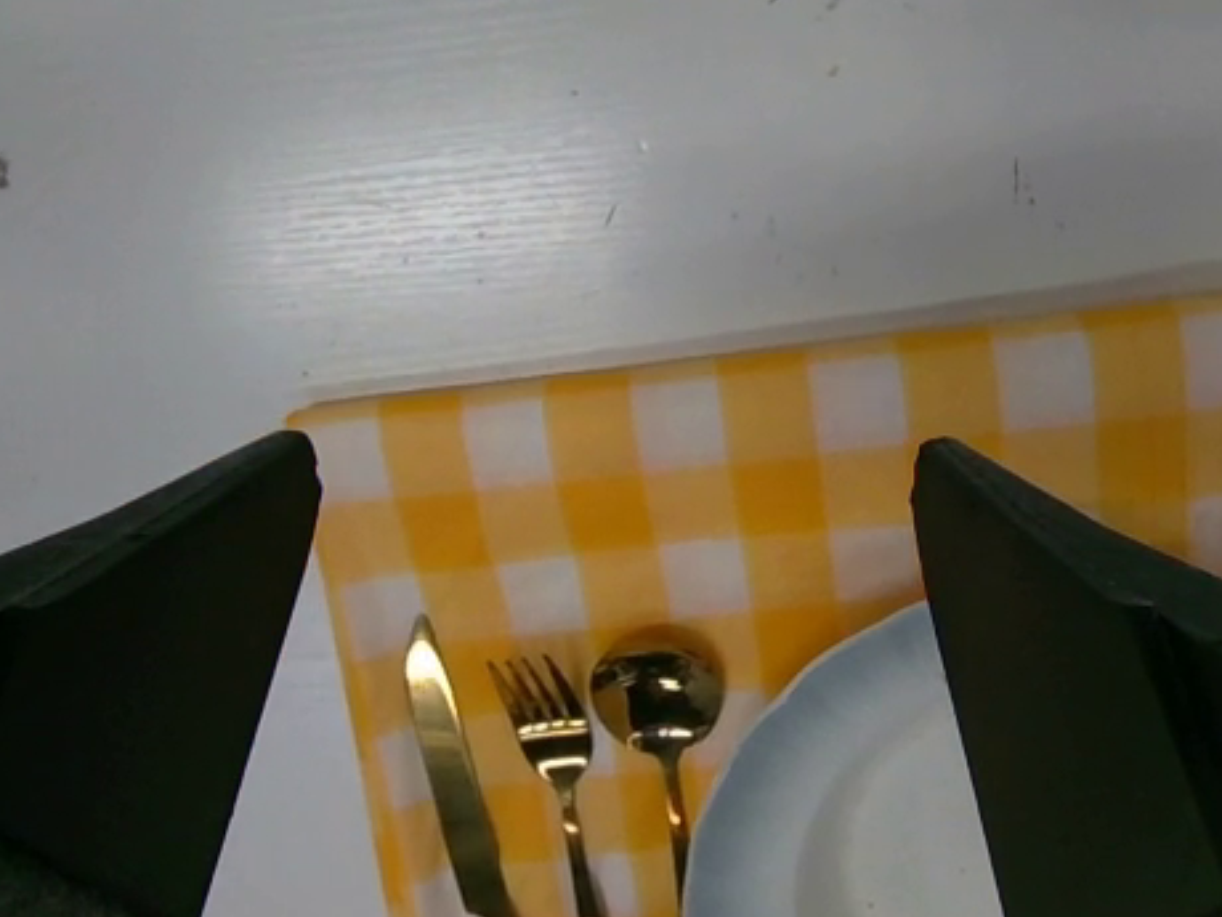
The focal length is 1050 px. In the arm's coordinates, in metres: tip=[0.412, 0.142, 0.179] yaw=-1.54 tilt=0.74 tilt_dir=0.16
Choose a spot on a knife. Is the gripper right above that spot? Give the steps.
Knife: at (458, 798)
Spot straight below the gripper: (701, 316)
Gap right in the image ≈ -0.077 m
Gap up in the image ≈ -0.158 m
Image right, in the arm's axes = (cos(yaw), sin(yaw)) = (cos(-1.54), sin(-1.54)) = (0.031, -1.000)
Image up, in the arm's axes = (-sin(yaw), cos(yaw)) = (1.000, 0.031)
Move = gap right × image right + gap up × image up = -0.077 × (0.031, -1.000) + (-0.158) × (1.000, 0.031) = (-0.160, 0.072) m
New position = tip + move = (0.412, 0.142) + (-0.160, 0.072) = (0.252, 0.214) m
Length of the move = √((-0.160)² + 0.072²) = 0.175 m
Lined up (within 0.02 m)? 0.175 ≥ 0.02, so no
